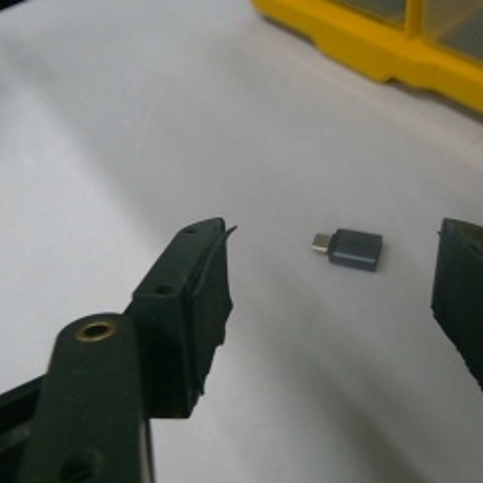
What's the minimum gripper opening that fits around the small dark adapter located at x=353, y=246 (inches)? 0.5 in
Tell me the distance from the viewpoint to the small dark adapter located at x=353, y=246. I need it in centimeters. Depth: 16.8 cm.
